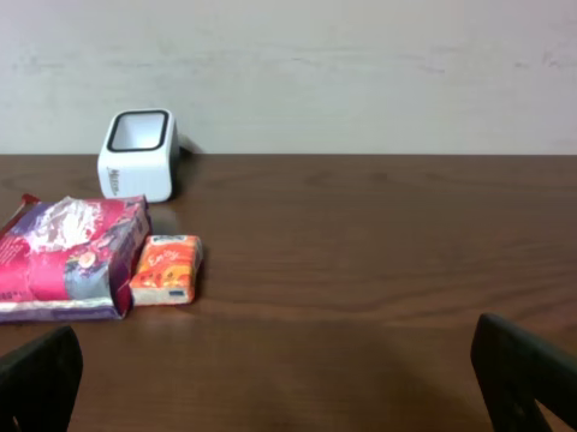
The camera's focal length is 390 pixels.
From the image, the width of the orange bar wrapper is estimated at 5.1 centimetres.
